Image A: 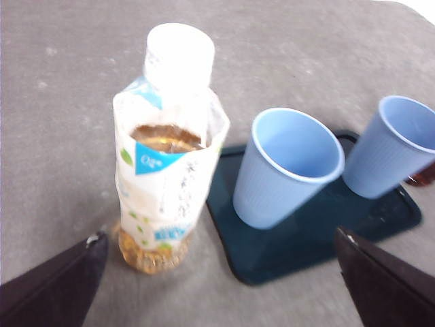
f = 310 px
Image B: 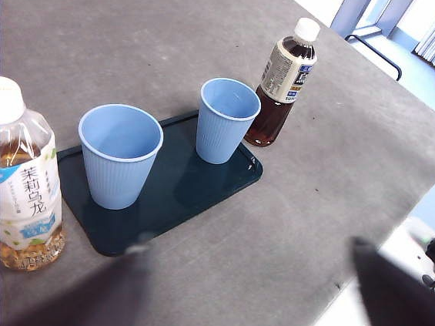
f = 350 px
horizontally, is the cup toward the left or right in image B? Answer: left
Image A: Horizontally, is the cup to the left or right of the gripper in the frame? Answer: right
